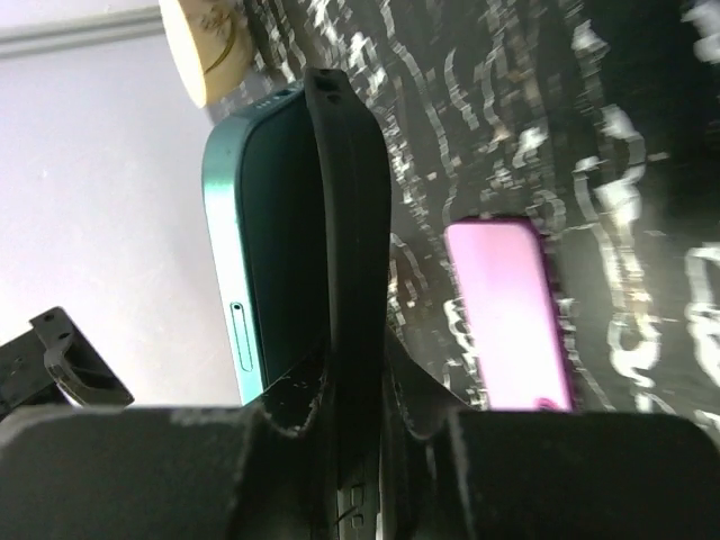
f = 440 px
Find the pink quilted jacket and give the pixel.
Pink quilted jacket not found

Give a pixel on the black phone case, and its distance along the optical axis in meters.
(351, 225), 0.094m

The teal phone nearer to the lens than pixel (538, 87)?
Yes

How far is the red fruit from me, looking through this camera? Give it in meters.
Not found

